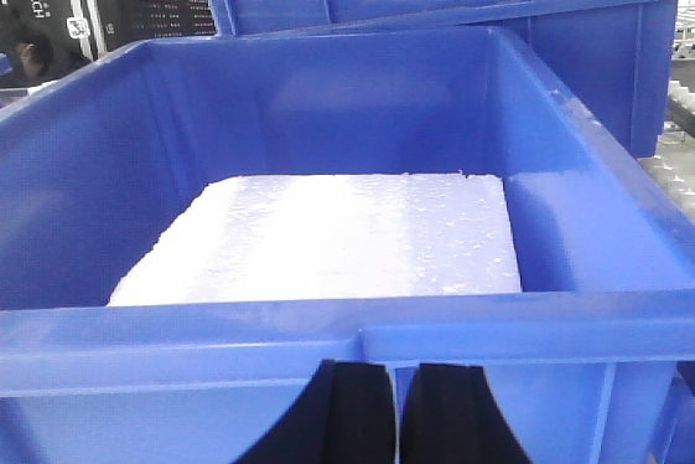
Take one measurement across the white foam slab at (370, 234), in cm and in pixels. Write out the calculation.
True span ~ 24.5 cm
Endpoints: (157, 242), (511, 230)
Span in the image = sqrt((511 - 157)**2 + (242 - 230)**2) = 354 px
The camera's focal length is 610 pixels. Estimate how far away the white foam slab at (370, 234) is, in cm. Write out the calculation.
Distance from the camera = focal length * true span / span in the image = 610 * 24.5 / 354 = 42.2 cm
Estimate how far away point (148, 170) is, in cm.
51.8
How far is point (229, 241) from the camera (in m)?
0.420
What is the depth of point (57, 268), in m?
0.368
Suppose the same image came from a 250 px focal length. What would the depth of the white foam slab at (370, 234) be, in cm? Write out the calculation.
Distance from the camera = focal length * true span / span in the image = 250 * 24.5 / 354 = 17.3 cm
